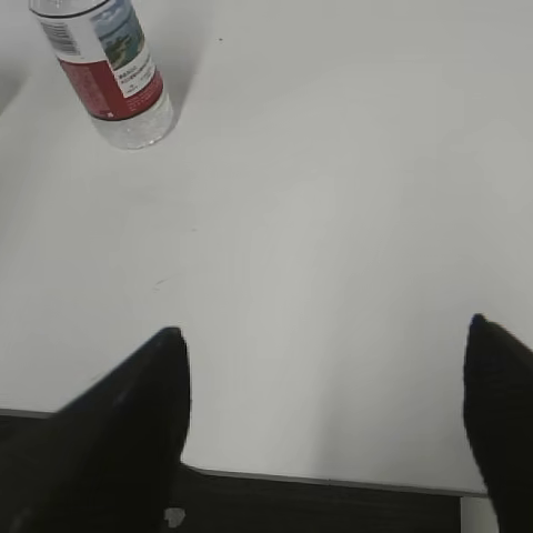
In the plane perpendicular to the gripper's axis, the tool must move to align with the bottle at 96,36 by 14.7 centimeters to the left and 5.0 centimeters up.
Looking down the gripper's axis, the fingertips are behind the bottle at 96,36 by 29.6 centimeters.
